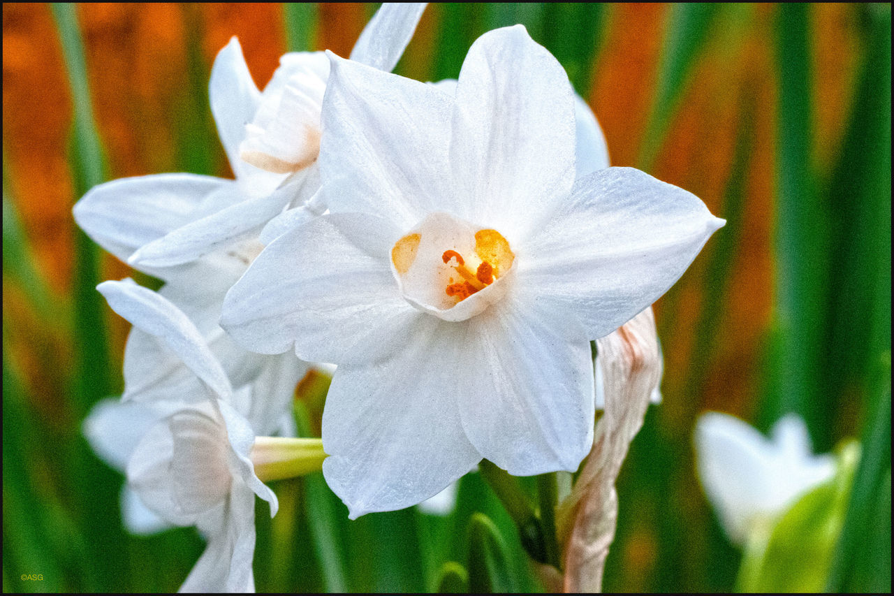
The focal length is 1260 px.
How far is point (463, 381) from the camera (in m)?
0.098
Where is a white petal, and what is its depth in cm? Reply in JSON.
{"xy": [513, 133], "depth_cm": 9.7}
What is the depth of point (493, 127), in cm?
9.7
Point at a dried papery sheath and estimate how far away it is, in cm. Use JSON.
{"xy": [607, 450], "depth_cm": 10.5}
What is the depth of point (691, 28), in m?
0.171
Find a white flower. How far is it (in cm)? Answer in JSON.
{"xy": [462, 273], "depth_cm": 10.4}
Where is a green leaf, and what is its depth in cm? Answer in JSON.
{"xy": [801, 537], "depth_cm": 14.5}
